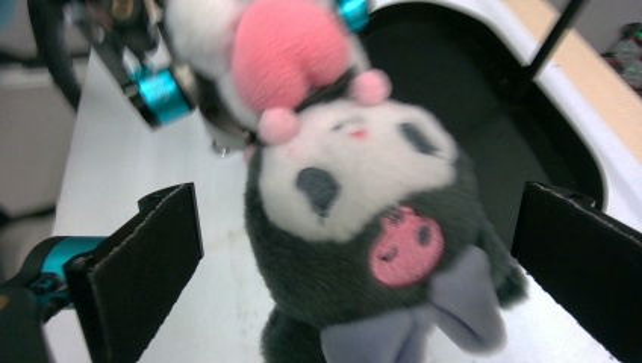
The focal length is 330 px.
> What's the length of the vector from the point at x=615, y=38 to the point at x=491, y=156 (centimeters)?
Around 175 centimeters.
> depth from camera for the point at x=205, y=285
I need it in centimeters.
About 24 centimeters.
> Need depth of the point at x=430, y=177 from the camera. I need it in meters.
Maybe 0.06 meters.
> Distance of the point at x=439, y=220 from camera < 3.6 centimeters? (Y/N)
N
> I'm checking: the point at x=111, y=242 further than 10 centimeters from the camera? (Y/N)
N
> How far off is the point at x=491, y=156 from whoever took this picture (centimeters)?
It's 30 centimeters away.
